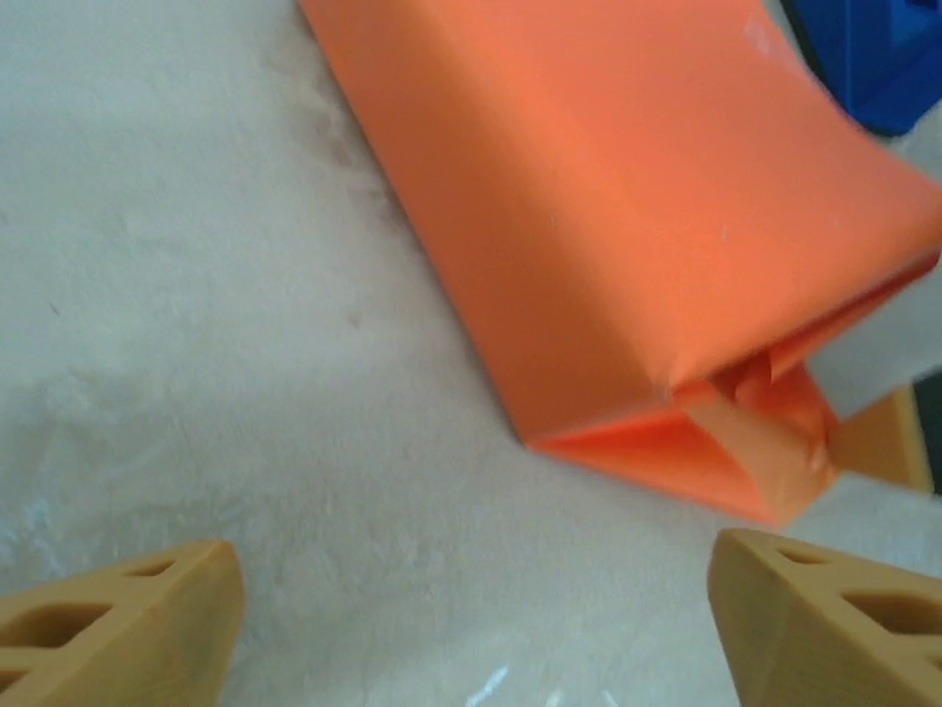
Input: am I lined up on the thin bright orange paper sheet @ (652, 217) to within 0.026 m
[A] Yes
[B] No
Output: B
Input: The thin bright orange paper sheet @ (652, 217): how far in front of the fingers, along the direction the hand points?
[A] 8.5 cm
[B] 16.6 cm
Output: A
